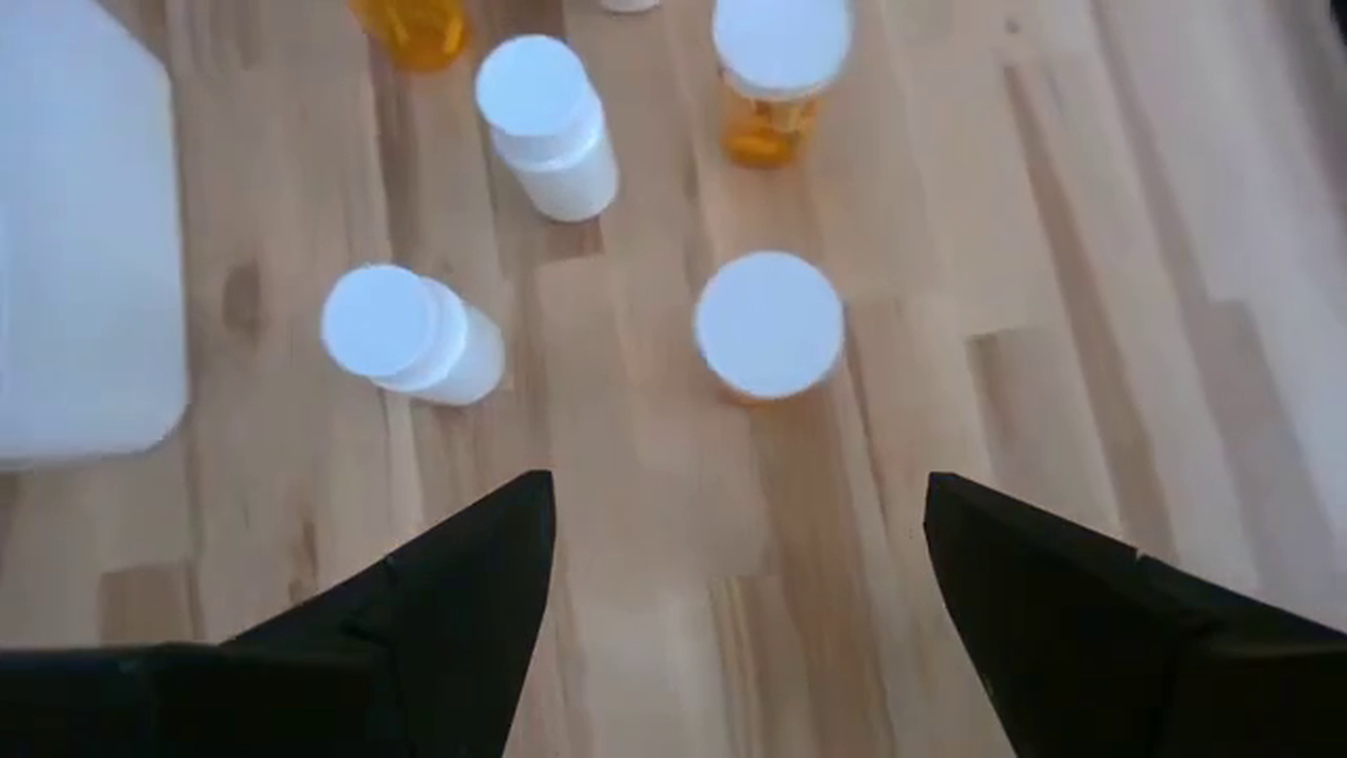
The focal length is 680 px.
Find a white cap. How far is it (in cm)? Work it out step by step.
Position in the image: (769, 327)
Edges: (695, 326), (842, 326)
Span in pixels = 842 - 695 = 147 px
Physical span ≈ 4.5 cm
Depth = focal length · physical span / span in pixels = 680 · 4.5 / 147 = 20.8 cm
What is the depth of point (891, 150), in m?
0.28
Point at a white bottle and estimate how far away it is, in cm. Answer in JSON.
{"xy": [539, 106], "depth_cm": 21.5}
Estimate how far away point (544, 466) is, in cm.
26.9
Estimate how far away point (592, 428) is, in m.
0.27
